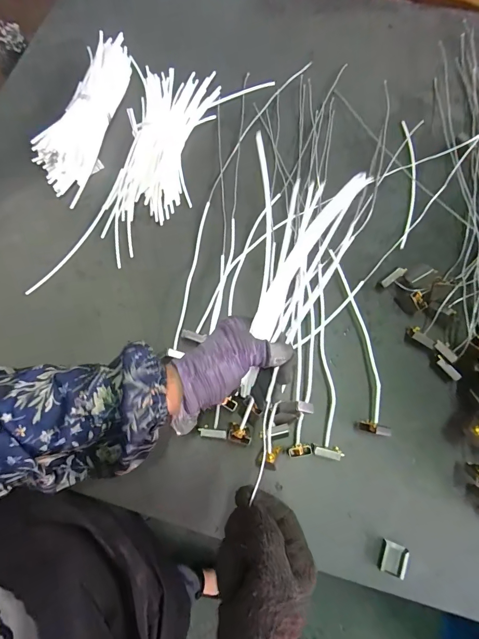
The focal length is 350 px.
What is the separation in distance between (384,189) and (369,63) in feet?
0.87

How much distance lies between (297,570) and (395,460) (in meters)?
0.21

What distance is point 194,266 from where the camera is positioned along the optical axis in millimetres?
527

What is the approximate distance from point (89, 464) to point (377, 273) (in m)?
0.45

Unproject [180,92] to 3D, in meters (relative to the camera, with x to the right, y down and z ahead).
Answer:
(-0.105, -0.404, 0.622)

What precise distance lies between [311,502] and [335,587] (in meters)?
0.76

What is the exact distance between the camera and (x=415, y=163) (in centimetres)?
54.4

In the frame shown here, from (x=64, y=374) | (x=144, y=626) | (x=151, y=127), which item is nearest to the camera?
(x=64, y=374)

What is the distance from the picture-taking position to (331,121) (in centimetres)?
60.6

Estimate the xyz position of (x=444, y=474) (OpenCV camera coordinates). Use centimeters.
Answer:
(25.4, 19.2, 43.2)

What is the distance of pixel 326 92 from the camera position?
2.025ft

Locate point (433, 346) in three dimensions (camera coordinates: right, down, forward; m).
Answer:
(0.251, 0.035, 0.453)

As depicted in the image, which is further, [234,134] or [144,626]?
[234,134]

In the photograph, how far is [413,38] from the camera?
63.6 centimetres

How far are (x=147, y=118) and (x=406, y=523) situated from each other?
2.281 feet

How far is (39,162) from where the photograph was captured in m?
0.58

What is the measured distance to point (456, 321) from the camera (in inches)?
18.92

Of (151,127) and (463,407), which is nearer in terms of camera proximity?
(463,407)

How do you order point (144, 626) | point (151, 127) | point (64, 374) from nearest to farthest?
point (64, 374) → point (144, 626) → point (151, 127)

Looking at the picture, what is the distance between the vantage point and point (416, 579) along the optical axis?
15.65 inches

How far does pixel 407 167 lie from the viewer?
0.54 metres

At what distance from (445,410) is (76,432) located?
1.440 feet

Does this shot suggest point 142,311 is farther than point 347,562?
Yes
